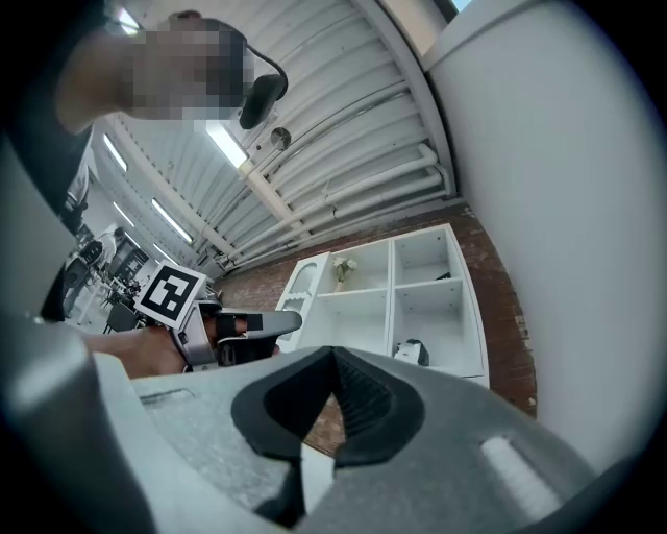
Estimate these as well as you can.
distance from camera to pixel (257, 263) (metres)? That's 2.702m.
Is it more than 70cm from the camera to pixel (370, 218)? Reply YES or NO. YES
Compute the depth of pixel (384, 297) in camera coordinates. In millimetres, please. 689mm or so.
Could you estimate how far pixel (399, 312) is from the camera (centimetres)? I'd estimate 63.1cm.
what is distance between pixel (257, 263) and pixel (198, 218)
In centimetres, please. About 161.1cm apart.
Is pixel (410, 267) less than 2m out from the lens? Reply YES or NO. YES
